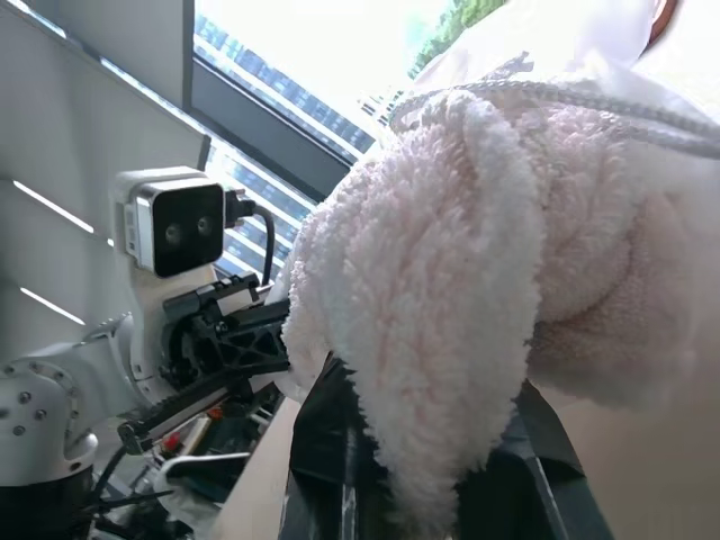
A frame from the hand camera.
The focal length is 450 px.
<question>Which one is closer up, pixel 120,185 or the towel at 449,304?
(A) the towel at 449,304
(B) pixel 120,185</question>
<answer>A</answer>
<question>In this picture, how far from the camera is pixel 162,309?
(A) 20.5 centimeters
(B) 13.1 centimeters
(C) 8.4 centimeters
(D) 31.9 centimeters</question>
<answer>A</answer>
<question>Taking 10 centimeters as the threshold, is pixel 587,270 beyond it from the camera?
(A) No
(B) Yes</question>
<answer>A</answer>
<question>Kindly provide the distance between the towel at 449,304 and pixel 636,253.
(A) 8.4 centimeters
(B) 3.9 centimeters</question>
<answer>B</answer>
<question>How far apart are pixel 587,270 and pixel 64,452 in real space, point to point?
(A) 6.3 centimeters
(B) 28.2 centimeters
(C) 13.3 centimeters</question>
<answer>B</answer>
